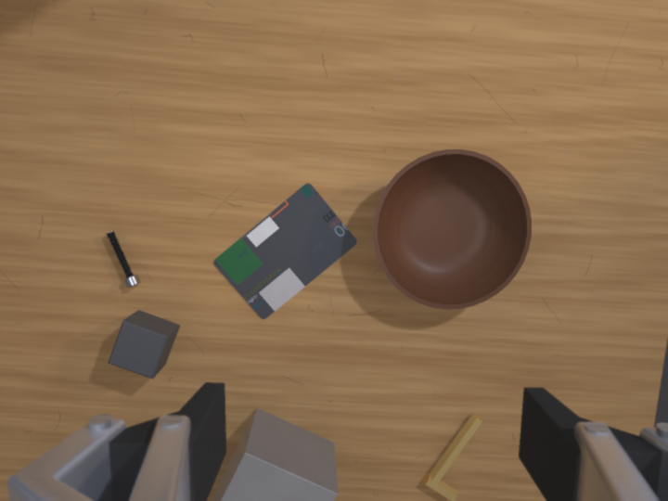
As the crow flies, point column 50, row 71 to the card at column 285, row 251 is 19cm.
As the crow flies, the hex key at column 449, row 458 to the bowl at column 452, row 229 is 16cm.
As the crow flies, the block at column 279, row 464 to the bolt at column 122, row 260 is 17cm.
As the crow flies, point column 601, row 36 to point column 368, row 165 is 18cm.
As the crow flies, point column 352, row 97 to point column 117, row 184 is 17cm.
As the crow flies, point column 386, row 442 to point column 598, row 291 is 19cm.
